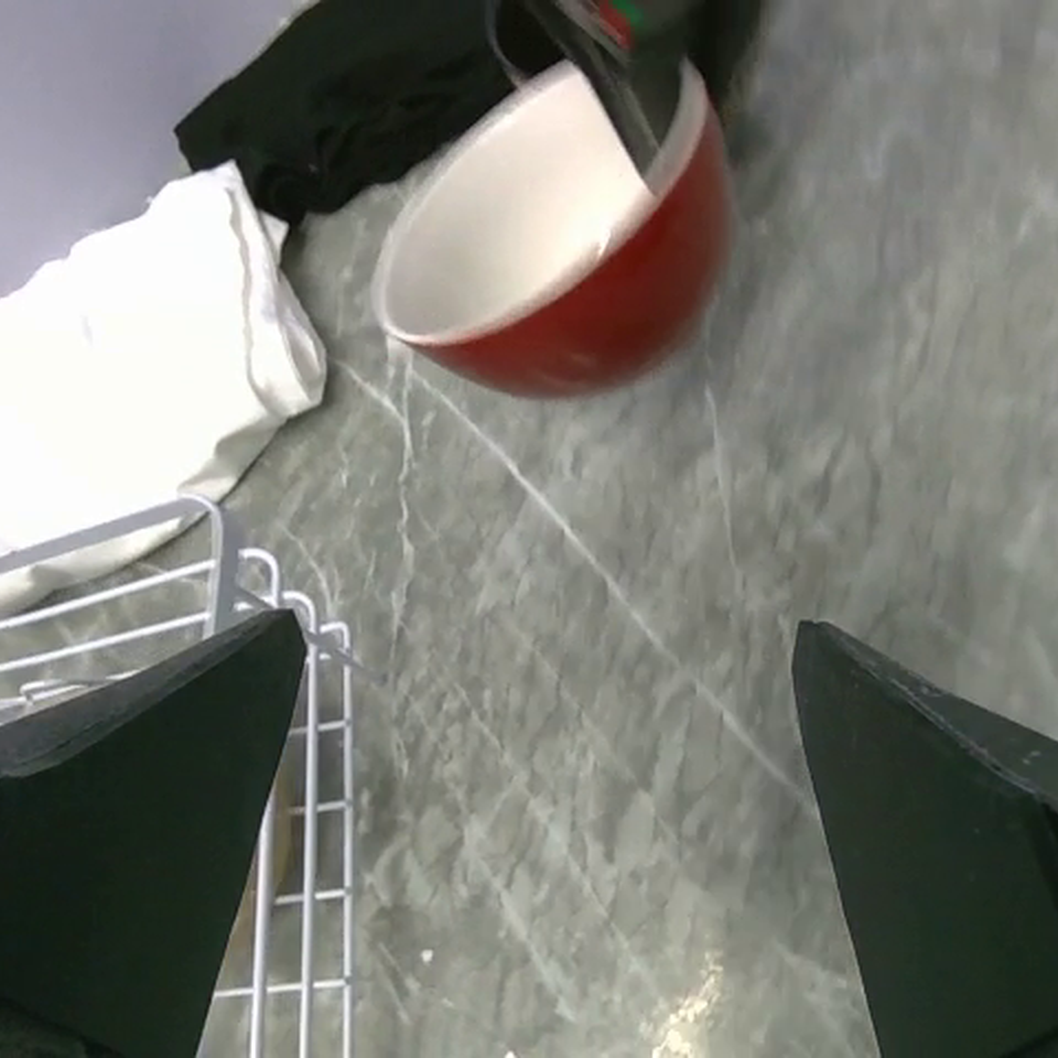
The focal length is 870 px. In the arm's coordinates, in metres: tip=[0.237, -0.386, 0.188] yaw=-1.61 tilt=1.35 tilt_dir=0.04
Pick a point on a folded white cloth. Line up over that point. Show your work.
Folded white cloth: at (100, 408)
Spot straight below the gripper: (743, 795)
Error right in the image ≈ -0.311 m
Error up in the image ≈ 0.203 m
Image right, in the arm's axes = (cos(yaw), sin(yaw)) = (cos(-1.61), sin(-1.61)) = (-0.039, -0.999)
Image up, in the arm's axes = (-sin(yaw), cos(yaw)) = (0.999, -0.039)
Move = error right × image right + error up × image up = -0.311 × (-0.039, -0.999) + 0.203 × (0.999, -0.039) = (0.215, 0.303) m
Target = tip + move = (0.237, -0.386) + (0.215, 0.303) = (0.452, -0.083) m
Distance to move = √(0.215² + 0.303²) = 0.372 m
Lined up already (within 0.02 m)? 0.372 ≥ 0.02, so no
